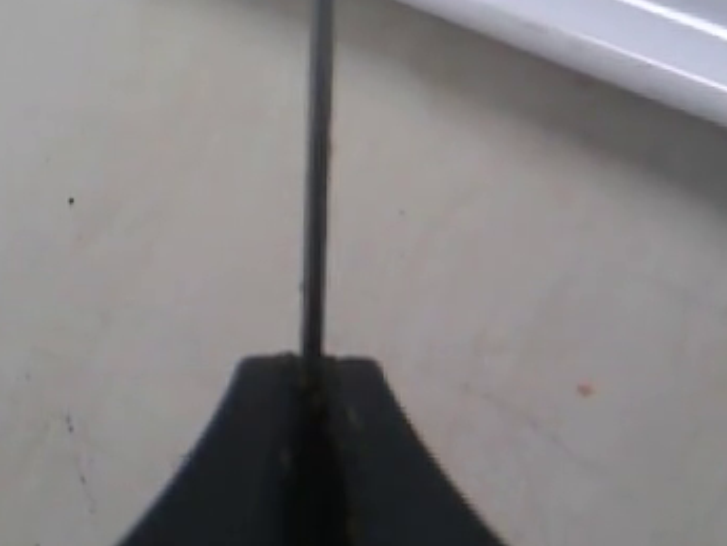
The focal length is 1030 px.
Tell me how far into the scene the spot at (x=296, y=83) sits, measured from the camera. (Unit: metres)
=> 0.223
Quick one: the spot at (x=323, y=500) or the spot at (x=1, y=287), which is farther out from the camera?
=> spot at (x=1, y=287)
So how far away from us is the spot at (x=470, y=407) in this picture? (Unit: metres)
=> 0.214
Can you tell how far the spot at (x=7, y=412) is from the camera? (Unit: metres)
=> 0.250
How far from the camera would you say the spot at (x=548, y=481) is? (Unit: metres)
=> 0.210
What's the depth to the spot at (x=544, y=235)? (Unit: metres)
=> 0.207
What's the 3D distance the spot at (x=470, y=407) to the spot at (x=1, y=287)? (Unit: metres)
=> 0.117
